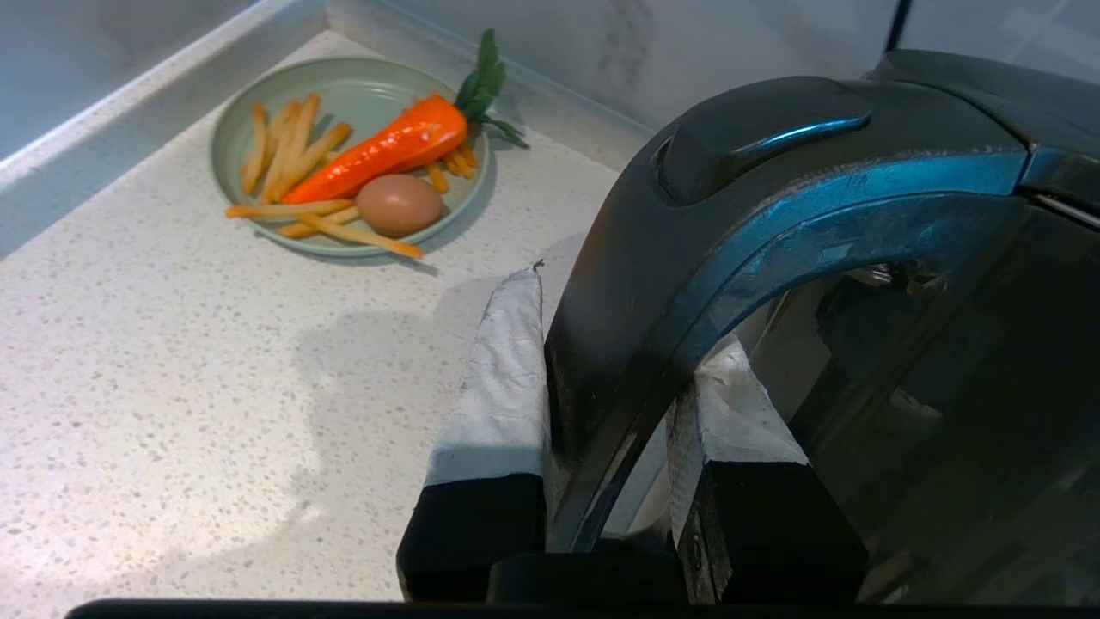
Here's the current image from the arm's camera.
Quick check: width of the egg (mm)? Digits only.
54
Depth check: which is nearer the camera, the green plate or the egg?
egg
